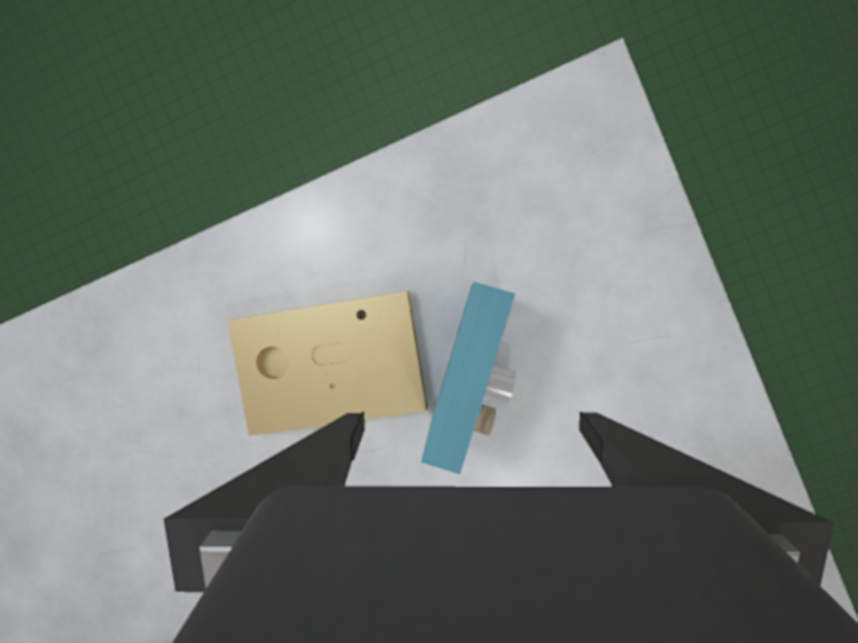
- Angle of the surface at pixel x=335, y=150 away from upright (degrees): 90
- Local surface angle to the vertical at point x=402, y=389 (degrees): 90
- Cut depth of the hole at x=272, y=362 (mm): 13
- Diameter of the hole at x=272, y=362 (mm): 32
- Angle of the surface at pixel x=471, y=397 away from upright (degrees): 90
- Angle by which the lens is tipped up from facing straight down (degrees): 5
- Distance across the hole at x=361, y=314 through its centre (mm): 10
